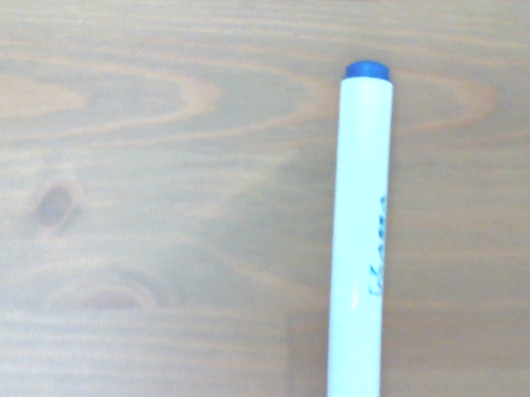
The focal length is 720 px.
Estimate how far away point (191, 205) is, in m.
0.213
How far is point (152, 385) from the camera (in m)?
0.207
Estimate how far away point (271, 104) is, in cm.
21.7
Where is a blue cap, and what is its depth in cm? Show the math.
Position in the image: (367, 69)
Edges: (348, 68), (388, 71)
Size in the image = √((388 − 348)² + (71 − 68)²) = 40 px
Actual size ≈ 1.2 cm
Depth = focal length × actual size / size in the image = 720 × 1.2 / 40 = 21.6 cm
